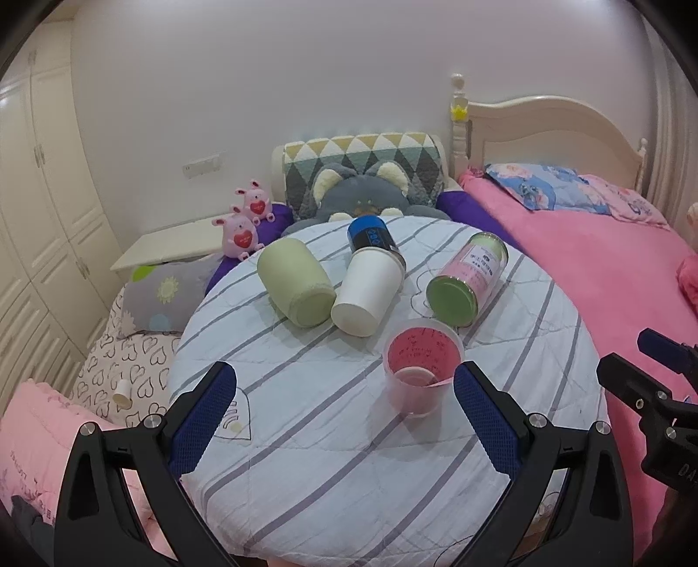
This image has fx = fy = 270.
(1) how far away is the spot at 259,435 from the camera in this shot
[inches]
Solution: About 8.4 inches
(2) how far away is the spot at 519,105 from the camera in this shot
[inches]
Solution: About 34.3 inches
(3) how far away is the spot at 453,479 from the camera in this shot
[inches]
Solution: About 6.4 inches
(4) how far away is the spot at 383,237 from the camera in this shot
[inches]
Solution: About 13.8 inches
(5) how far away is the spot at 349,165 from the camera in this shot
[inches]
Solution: About 39.8 inches
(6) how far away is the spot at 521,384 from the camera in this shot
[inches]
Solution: About 8.4 inches
